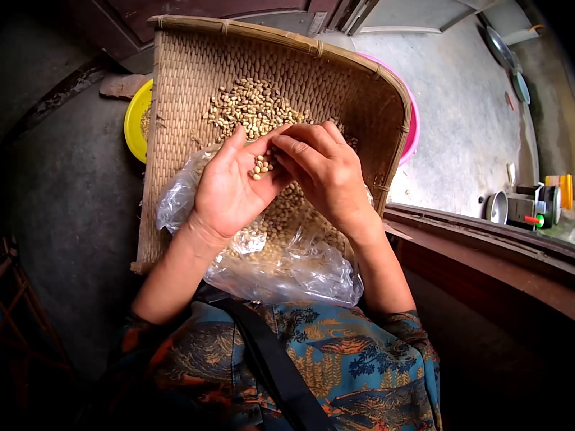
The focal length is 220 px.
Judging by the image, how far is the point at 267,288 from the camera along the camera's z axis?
28.9 centimetres

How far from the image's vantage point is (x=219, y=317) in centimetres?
20.5

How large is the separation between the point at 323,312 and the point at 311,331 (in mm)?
31

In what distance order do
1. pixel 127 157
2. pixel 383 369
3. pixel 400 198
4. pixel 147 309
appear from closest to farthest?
pixel 383 369
pixel 147 309
pixel 127 157
pixel 400 198

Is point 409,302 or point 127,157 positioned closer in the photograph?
point 409,302

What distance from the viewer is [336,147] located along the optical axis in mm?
215

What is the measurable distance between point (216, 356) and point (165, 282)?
124mm

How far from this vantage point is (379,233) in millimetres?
263

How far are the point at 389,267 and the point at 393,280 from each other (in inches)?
0.86

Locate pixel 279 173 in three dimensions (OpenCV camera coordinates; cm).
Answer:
(-0.9, -5.0, 26.2)

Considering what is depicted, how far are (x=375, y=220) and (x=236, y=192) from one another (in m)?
0.17

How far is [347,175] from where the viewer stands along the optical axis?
20.9 cm

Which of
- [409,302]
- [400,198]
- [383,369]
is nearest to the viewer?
[383,369]

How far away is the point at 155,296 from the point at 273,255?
182 millimetres

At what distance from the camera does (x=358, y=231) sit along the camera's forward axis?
9.83 inches

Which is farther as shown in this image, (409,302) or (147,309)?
(409,302)

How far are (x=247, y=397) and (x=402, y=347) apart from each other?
0.16 meters

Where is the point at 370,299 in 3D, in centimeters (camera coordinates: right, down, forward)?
(12.9, 12.7, 30.5)

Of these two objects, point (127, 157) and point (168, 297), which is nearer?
point (168, 297)

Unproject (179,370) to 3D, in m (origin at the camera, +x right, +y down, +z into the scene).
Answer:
(-0.094, 0.141, 0.145)

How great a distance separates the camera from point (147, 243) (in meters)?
0.34

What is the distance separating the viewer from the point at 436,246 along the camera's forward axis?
0.39 m

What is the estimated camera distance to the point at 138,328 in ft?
0.72
